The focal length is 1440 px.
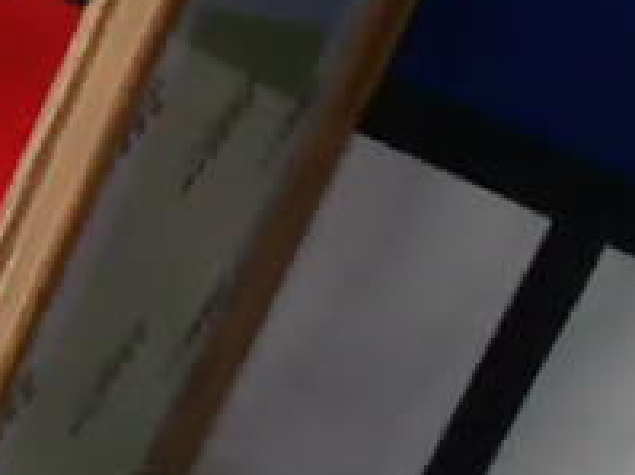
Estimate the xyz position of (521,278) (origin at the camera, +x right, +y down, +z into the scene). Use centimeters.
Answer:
(7.6, 1.5, 56.0)

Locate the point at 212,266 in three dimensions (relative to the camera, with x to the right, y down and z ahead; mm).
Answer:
(-35, 10, 483)

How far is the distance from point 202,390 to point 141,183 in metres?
0.203

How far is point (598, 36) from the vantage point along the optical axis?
54.0cm

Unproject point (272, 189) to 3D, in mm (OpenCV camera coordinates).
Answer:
(-16, -17, 516)

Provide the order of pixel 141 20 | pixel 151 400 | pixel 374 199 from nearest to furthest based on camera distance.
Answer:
pixel 141 20, pixel 151 400, pixel 374 199

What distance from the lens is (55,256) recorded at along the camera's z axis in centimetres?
30.2

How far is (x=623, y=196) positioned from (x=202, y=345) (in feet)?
0.542

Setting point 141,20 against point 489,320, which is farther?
point 489,320

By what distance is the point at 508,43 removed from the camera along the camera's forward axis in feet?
1.770

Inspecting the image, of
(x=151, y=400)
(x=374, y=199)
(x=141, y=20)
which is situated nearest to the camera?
(x=141, y=20)

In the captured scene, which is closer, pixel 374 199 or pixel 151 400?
pixel 151 400

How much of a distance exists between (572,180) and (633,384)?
0.269 ft

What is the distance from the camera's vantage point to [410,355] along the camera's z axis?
566 mm

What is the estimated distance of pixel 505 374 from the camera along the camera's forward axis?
0.568 m

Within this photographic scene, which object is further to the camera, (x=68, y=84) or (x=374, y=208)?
(x=374, y=208)

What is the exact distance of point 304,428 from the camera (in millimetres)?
572

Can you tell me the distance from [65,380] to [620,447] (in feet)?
0.880

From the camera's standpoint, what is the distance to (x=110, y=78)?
289mm

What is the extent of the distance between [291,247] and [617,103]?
0.130m

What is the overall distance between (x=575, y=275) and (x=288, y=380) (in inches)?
4.53

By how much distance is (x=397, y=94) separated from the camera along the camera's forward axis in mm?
543

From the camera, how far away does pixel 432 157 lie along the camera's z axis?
0.549 m
